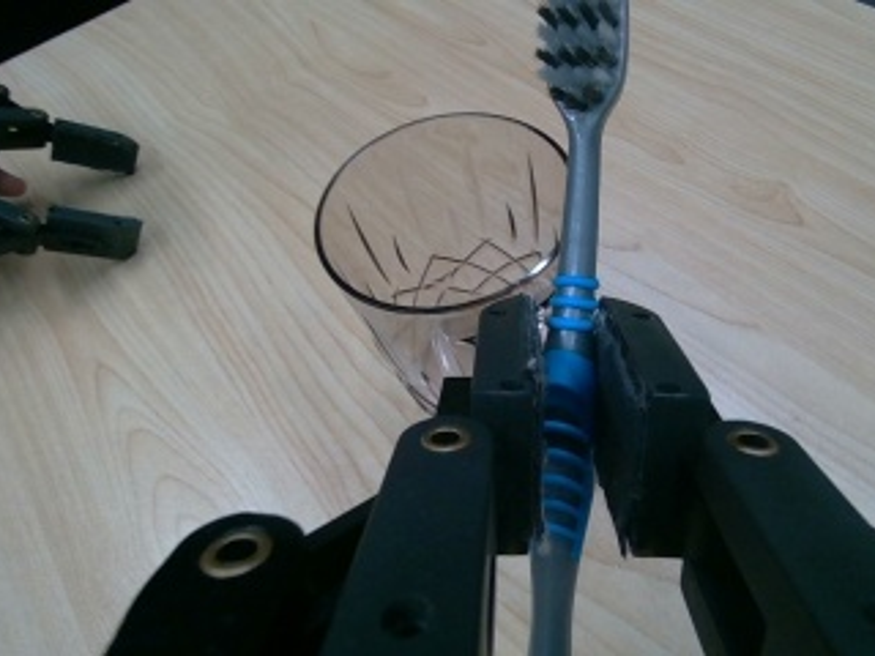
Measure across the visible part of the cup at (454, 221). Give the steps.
Real span ~ 7.6 cm
Opposite edges: (361, 312), (543, 135)
Apparent span = sqrt((543 - 361)**2 + (312 - 135)**2) = 254 px
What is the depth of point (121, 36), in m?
0.44
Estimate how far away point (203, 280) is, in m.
0.30
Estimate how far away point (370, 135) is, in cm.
34.6
